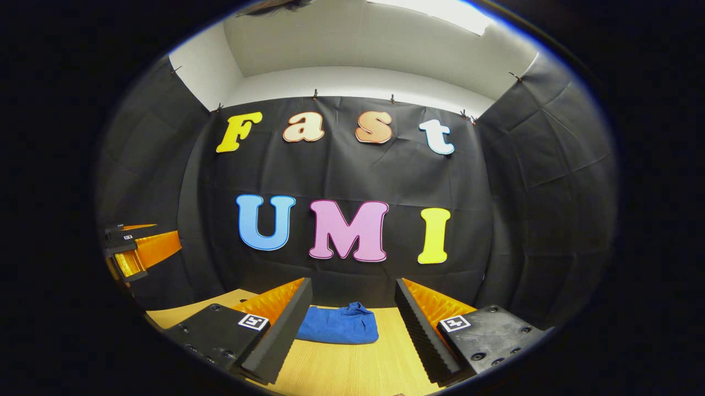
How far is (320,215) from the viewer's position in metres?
0.778

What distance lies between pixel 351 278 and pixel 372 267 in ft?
0.369

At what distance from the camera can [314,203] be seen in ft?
2.590

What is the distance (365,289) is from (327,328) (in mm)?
291

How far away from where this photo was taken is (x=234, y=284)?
73.1 cm

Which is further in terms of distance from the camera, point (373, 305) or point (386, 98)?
point (386, 98)

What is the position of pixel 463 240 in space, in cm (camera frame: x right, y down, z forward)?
(55.8, 21.9, 74.9)

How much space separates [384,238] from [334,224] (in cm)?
23.6

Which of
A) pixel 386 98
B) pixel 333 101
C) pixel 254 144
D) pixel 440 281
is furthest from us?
pixel 386 98

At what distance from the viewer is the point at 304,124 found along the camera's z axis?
87.7cm

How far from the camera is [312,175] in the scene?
82.2 cm

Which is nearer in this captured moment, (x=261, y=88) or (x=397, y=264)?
(x=397, y=264)

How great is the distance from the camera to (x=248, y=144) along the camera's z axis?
79.7 centimetres

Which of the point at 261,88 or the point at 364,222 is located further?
the point at 261,88

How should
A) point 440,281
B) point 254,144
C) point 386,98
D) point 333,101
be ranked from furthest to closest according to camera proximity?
point 386,98
point 333,101
point 254,144
point 440,281

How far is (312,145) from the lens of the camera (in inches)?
33.74

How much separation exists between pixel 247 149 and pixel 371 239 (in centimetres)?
83.8

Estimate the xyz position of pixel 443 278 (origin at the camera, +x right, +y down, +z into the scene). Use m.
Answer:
(0.448, 0.428, 0.718)

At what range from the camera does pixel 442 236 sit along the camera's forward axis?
0.754 m

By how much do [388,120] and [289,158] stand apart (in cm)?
61.1

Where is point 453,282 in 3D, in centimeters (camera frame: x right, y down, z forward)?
(51.2, 46.8, 71.3)

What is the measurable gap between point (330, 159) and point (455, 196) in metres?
0.673

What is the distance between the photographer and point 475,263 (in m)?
0.724
